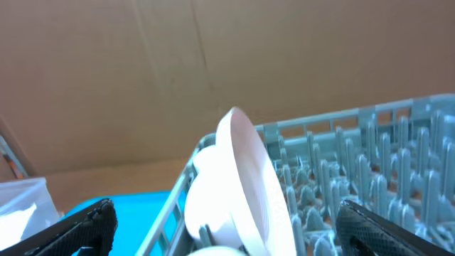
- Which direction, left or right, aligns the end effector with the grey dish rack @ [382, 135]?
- right
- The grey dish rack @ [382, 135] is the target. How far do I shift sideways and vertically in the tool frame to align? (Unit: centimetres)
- 24.1 cm right / 8.7 cm down
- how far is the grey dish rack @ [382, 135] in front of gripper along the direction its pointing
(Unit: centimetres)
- 24.6 cm
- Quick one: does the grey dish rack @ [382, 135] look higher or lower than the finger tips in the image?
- higher
